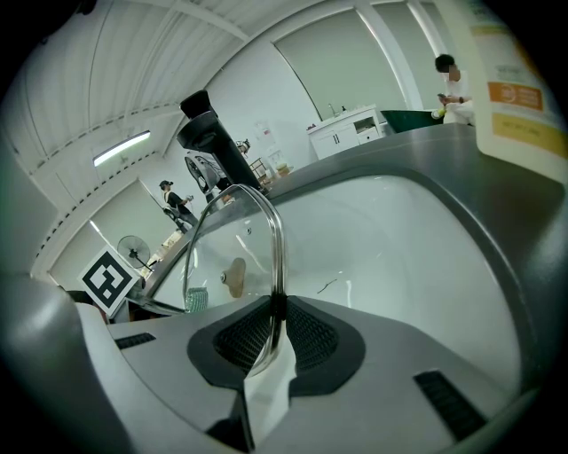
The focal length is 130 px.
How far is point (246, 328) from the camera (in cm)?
7.0
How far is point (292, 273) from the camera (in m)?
0.22
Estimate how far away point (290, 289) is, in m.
0.22
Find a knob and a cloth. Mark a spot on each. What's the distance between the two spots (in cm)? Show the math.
Knob: pixel (235, 276), depth ≈ 21.9 cm
Cloth: pixel (197, 299), depth ≈ 18.8 cm
Difference in the image plane ≈ 7.1 cm
Depth difference = 21.9 − 18.8 = 3.1 cm
Total distance = √(difference in the image plane² + depth difference²) = √(7.1² + 3.1²) = 7.7 cm
